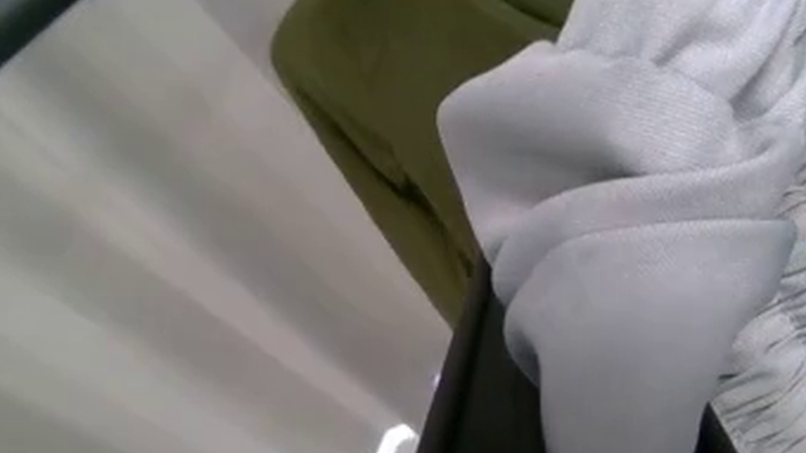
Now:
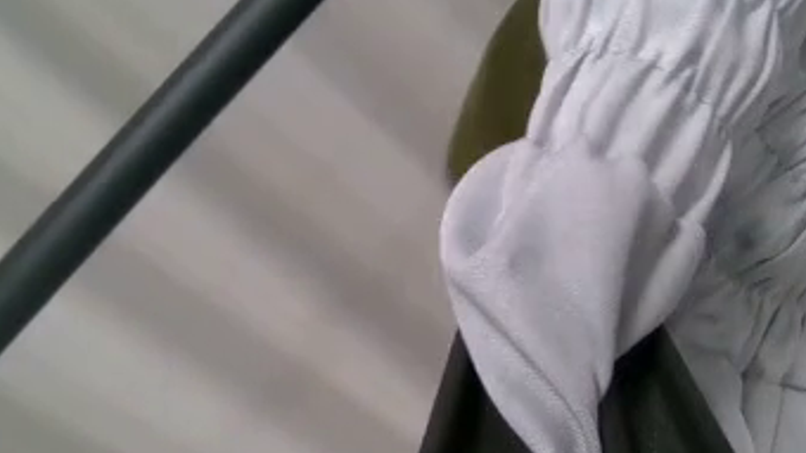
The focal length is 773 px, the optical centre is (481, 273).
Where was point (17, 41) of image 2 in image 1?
out of view
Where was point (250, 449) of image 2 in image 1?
out of view
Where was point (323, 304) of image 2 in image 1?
[89, 150]
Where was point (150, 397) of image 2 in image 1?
out of view
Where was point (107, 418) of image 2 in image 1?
out of view
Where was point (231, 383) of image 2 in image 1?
out of view
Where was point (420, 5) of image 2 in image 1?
out of view
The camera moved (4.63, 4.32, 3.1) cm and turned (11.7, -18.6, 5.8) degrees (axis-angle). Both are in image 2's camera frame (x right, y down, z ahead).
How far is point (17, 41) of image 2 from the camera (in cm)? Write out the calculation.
Same point in image 1: out of view, so can't triangulate
Depth ≈ 76.8 cm
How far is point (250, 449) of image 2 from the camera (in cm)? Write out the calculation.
Same point in image 1: out of view, so can't triangulate
Depth ≈ 96.6 cm
